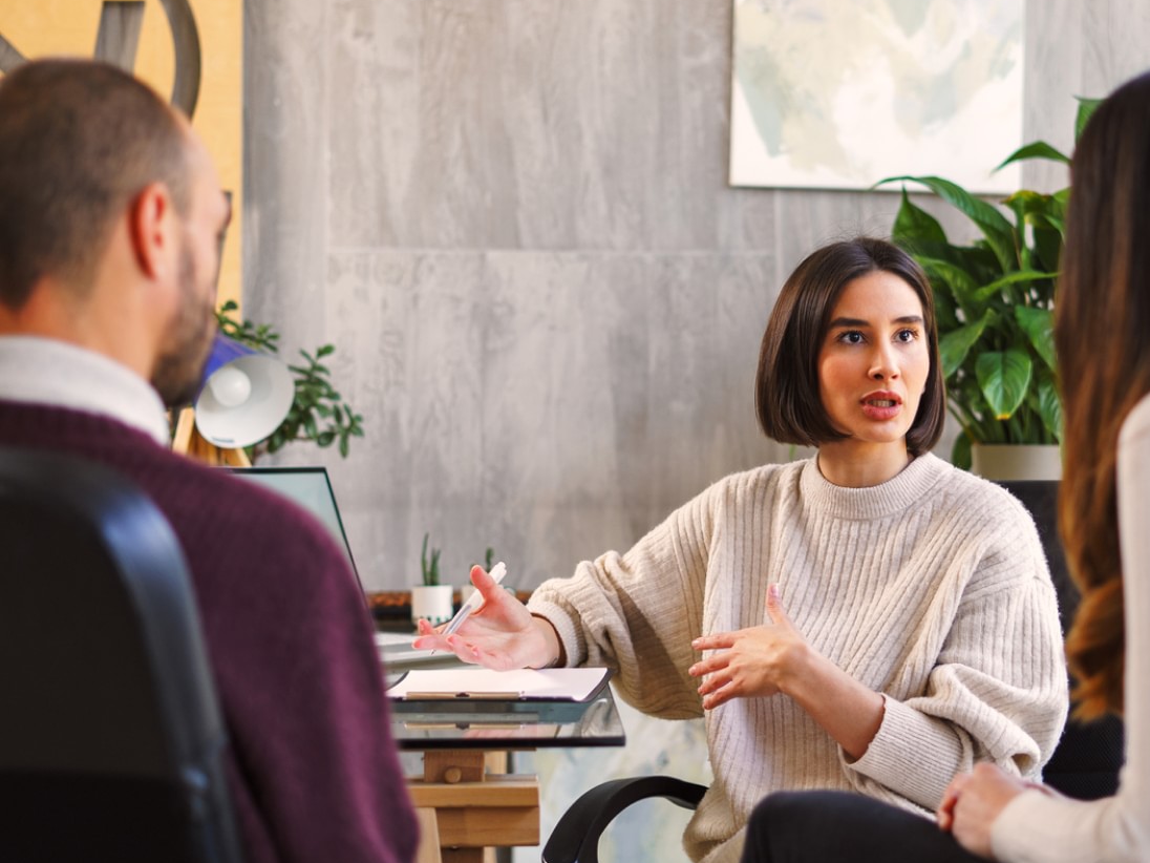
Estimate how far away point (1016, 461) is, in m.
3.29
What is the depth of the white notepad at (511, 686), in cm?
187.6
